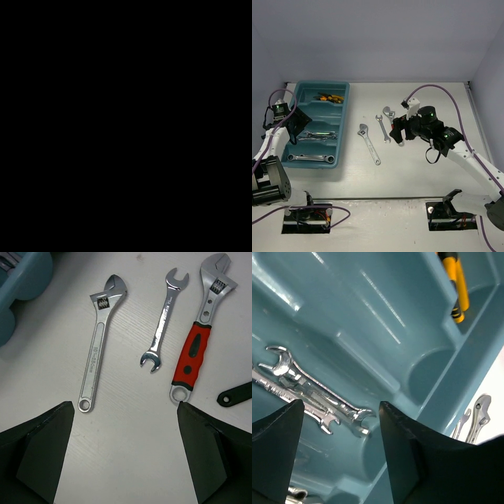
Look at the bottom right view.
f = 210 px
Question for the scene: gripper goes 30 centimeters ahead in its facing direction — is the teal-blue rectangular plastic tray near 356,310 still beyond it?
no
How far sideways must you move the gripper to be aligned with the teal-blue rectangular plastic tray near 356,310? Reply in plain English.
1.4 centimeters right to line up with the teal-blue rectangular plastic tray near 356,310.
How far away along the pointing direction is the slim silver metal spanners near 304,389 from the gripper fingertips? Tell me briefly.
5.6 centimeters along the approach axis.
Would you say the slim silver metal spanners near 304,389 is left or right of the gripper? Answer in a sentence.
I'm going with left.
